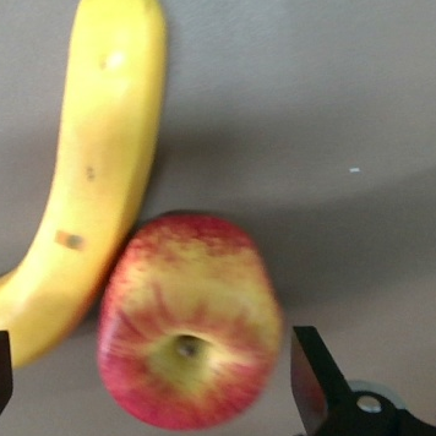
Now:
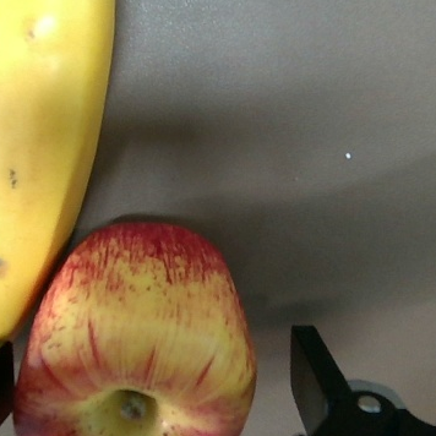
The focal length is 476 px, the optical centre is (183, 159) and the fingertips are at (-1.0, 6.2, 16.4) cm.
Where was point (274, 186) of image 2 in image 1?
[294, 191]
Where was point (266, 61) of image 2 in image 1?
[290, 92]
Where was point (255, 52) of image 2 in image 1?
[281, 83]
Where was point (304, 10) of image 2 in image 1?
[321, 52]
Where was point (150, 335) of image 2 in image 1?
[199, 291]
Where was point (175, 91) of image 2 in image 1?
[217, 111]
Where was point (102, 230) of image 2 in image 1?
[156, 220]
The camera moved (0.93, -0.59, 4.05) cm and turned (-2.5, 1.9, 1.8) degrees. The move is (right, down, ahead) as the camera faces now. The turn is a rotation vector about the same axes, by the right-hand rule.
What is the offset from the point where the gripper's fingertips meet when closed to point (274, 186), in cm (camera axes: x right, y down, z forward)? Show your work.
Match in image 1: (294, 191)
Lens distortion: small
Without the rotation = (294, 191) rotated by (2.5, -1.9, -1.8) degrees = (278, 167)
Shift in y = 167 - 186 = -19 px
Pixels from centre = 167 - 159 = 8 px
Depth = (focal length × move down - pixels from centre × move ahead) / shift = (476 × (-0.59) - 8 × 4.05) / (-19) = (-280.84 - 32.4) / (-19) = -313.24 / (-19) = 16.5 cm
Right of the camera = (x - centre x) × depth / focal length = (274 - 183) × 16.5 / 476 = 3.2 cm
Down from the camera = (y - centre y) × depth / focal length = (186 - 159) × 16.5 / 476 = 0.9 cm
From the fingertips = (right, down, depth) - fingertips = (3.2, 0.9, 16.5) - (-1.0, 6.2, 16.4) = (4.2, -5.3, 0.1) cm
Is that point where the fingertips would close? no
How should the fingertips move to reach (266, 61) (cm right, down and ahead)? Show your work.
Match in image 1: (290, 92)
Lens distortion: small
Without the rotation = (290, 92) rotated by (2.5, -1.9, -1.8) degrees = (272, 68)
Shift in y = 68 - 61 = 7 px, too small to triangulate
Depth by eye ≈ 16.0 cm
Right of the camera = (x - centre x) × depth / focal length = (266 - 183) × 16.0 / 476 = 2.8 cm
Down from the camera = (y - centre y) × depth / focal length = (61 - 159) × 16.0 / 476 = -3.3 cm
From the fingertips = (right, down, depth) - fingertips = (2.8, -3.3, 16.0) - (-1.0, 6.2, 16.4) = (3.8, -9.5, -0.4) cm
Is that point where the fingertips would close? no
